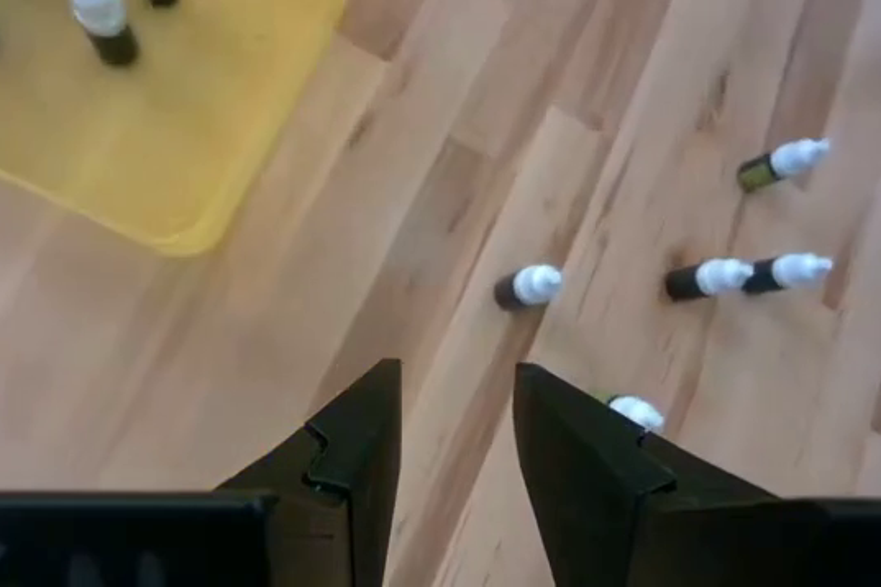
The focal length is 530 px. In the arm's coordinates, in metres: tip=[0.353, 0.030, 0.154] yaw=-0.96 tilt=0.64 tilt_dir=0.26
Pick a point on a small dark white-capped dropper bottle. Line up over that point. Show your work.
Small dark white-capped dropper bottle: at (107, 36)
Spot straight below the gripper: (364, 411)
Error right in the image ≈ -0.118 m
Error up in the image ≈ 0.151 m
Image right, in the arm's axes = (cos(yaw), sin(yaw)) = (cos(-0.96), sin(-0.96)) = (0.574, -0.819)
Image up, in the arm's axes = (-sin(yaw), cos(yaw)) = (0.819, 0.574)
Move = error right × image right + error up × image up = -0.118 × (0.574, -0.819) + 0.151 × (0.819, 0.574) = (0.056, 0.183) m
Target = tip + move = (0.353, 0.030) + (0.056, 0.183) = (0.409, 0.213) m
Length of the move = √(0.056² + 0.183²) = 0.191 m
Lined up before the move (within 0.02 m)? 0.191 ≥ 0.02, so no
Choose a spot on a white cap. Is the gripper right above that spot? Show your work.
White cap: at (537, 281)
Spot straight below the gripper: (364, 411)
Error right in the image ≈ 0.069 m
Error up in the image ≈ 0.055 m
Image right, in the arm's axes = (cos(yaw), sin(yaw)) = (cos(-0.96), sin(-0.96)) = (0.574, -0.819)
Image up, in the arm's axes = (-sin(yaw), cos(yaw)) = (0.819, 0.574)
Move = error right × image right + error up × image up = 0.069 × (0.574, -0.819) + 0.055 × (0.819, 0.574) = (0.085, -0.025) m
Target = tip + move = (0.353, 0.030) + (0.085, -0.025) = (0.438, 0.005) m
Length of the move = √(0.085² + (-0.025)²) = 0.089 m
Lined up (within 0.02 m)? 0.089 ≥ 0.02, so no
